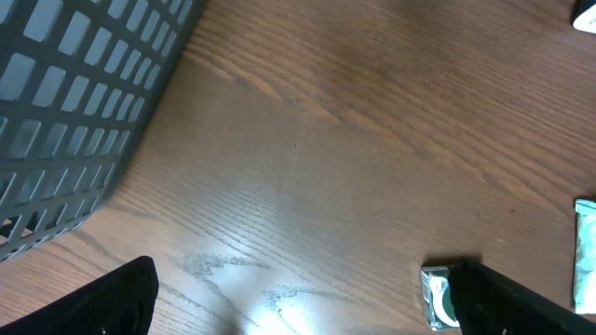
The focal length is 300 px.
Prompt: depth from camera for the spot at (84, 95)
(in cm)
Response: 21.6 cm

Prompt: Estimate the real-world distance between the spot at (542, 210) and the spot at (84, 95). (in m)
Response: 0.462 m

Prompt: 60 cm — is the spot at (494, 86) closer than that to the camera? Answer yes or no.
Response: yes

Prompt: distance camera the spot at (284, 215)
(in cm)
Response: 35.1 cm

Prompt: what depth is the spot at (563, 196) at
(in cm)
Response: 34.1 cm

